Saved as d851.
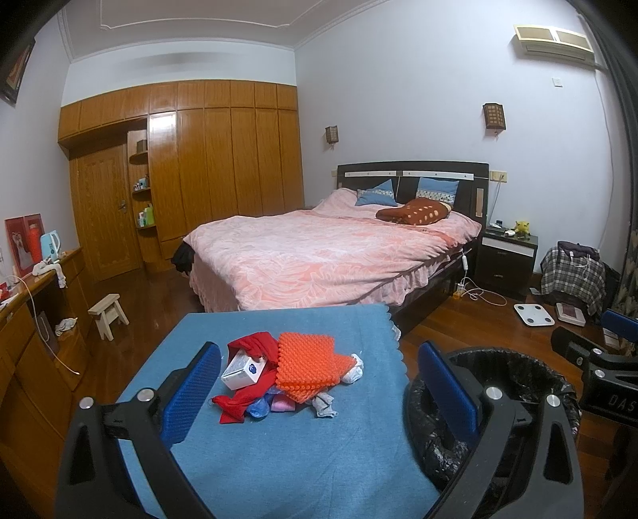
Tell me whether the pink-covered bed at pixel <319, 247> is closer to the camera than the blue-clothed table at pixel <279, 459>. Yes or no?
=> no
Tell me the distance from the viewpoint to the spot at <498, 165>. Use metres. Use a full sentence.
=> From where the picture was taken, the spot at <498, 165> is about 1.55 metres away.
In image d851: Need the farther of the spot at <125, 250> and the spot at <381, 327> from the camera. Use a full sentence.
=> Depth comparison of the spot at <125, 250> and the spot at <381, 327>: the farther is the spot at <125, 250>.
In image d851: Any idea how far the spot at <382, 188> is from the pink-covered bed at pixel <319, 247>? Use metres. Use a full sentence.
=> The spot at <382, 188> and the pink-covered bed at pixel <319, 247> sit about 1.67 metres from each other.
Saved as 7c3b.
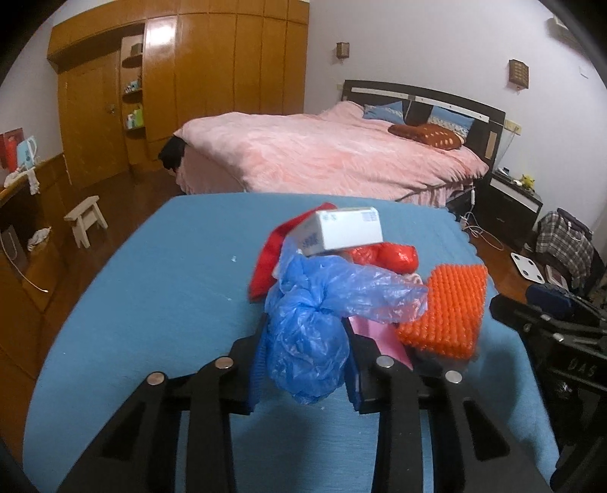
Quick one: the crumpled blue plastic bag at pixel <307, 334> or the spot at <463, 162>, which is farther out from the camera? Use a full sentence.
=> In this photo, of the spot at <463, 162> and the crumpled blue plastic bag at pixel <307, 334>, the more distant one is the spot at <463, 162>.
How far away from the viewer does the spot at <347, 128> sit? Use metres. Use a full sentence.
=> Looking through the camera, the spot at <347, 128> is about 1.28 metres away.
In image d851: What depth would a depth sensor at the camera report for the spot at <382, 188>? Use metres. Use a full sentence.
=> Judging by eye, the spot at <382, 188> is 2.45 metres from the camera.
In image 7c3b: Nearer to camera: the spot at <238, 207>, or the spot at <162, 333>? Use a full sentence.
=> In the comparison between the spot at <238, 207> and the spot at <162, 333>, the closer to the camera is the spot at <162, 333>.
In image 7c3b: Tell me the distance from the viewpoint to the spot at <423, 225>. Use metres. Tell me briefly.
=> The spot at <423, 225> sits 0.37 metres from the camera.
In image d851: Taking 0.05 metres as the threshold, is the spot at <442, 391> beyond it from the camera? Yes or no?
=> yes
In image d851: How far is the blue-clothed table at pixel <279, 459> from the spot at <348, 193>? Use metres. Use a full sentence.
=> A straight line from the blue-clothed table at pixel <279, 459> to the spot at <348, 193> would be 2.71 metres long.
